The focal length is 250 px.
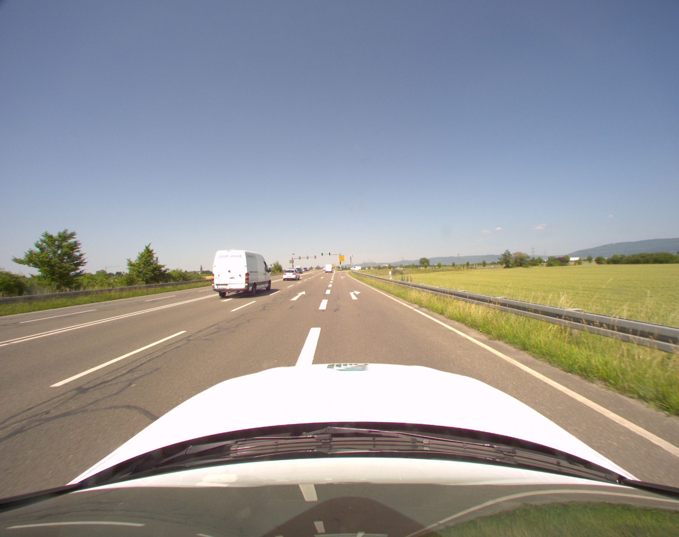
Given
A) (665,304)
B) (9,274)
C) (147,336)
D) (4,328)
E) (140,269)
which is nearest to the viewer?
(147,336)

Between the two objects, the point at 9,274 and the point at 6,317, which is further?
the point at 9,274

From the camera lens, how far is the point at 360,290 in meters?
17.6

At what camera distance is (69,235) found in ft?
66.1

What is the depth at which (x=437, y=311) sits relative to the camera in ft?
27.8

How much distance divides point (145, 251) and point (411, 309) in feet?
105

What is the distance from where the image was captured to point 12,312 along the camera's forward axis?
38.4ft

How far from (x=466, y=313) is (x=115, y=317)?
446 inches

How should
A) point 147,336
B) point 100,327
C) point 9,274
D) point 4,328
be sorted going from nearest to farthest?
point 147,336 < point 100,327 < point 4,328 < point 9,274

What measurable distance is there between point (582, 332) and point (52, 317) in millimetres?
16066

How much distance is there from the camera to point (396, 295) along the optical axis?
13.7m

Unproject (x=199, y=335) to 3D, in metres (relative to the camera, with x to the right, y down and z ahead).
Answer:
(-3.40, 1.60, 5.97)

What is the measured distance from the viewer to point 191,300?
13394 mm

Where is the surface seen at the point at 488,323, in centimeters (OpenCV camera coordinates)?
(330, 128, 580)

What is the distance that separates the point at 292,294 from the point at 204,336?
9.39m

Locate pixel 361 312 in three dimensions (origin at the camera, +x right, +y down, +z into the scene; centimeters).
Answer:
(62, 157, 894)

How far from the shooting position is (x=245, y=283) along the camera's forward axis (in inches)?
528

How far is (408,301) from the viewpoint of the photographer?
454 inches

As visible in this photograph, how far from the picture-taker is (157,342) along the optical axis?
5453 millimetres

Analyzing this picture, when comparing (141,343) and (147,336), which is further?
(147,336)

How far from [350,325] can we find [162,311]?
7.63 meters

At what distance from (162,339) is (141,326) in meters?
2.30

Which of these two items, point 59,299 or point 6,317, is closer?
point 6,317
